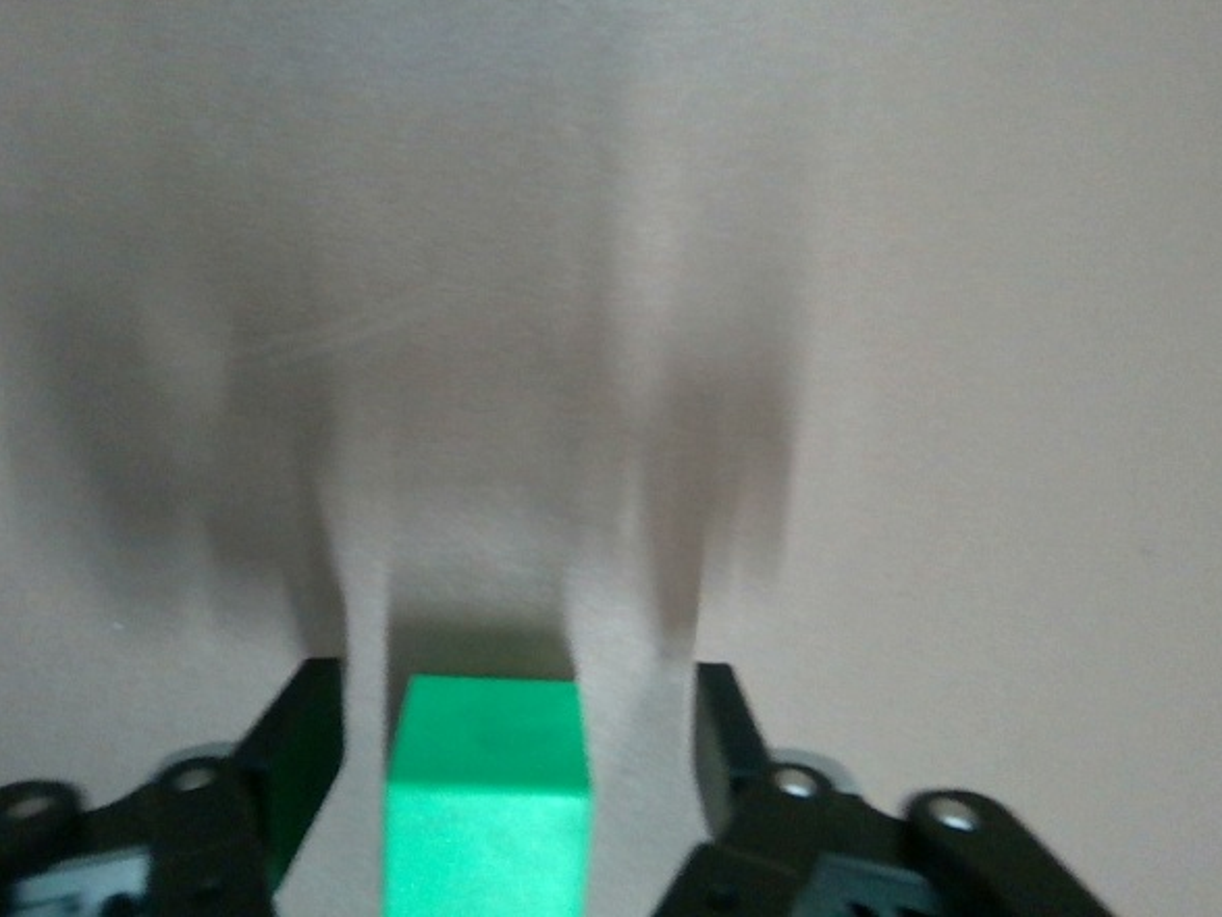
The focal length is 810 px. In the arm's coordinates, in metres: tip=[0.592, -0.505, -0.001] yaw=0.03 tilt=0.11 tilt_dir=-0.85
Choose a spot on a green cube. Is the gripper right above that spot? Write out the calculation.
Green cube: at (487, 793)
Going straight down, the gripper lands at: (518, 731)
Gap right in the image: about -0.006 m
Gap up in the image: about 0.008 m (measured in the arm's xy plane; from this camera angle, the point appears below the landing spot)
Image right, in the arm's axes = (cos(yaw), sin(yaw)) = (cos(0.03), sin(0.03)) = (1.000, 0.030)
Image up, in the arm's axes = (-sin(yaw), cos(yaw)) = (-0.030, 1.000)
Move = gap right * image right + gap up * image up = -0.006 * (1.000, 0.030) + 0.008 * (-0.030, 1.000) = (-0.006, 0.008) m
New position = tip + move = (0.592, -0.505) + (-0.006, 0.008) = (0.586, -0.497) m
Distance to move = sqrt((-0.006)^2 + 0.008^2) = 0.010 m
Lined up (within 0.02 m)? 0.010 < 0.02, so yes
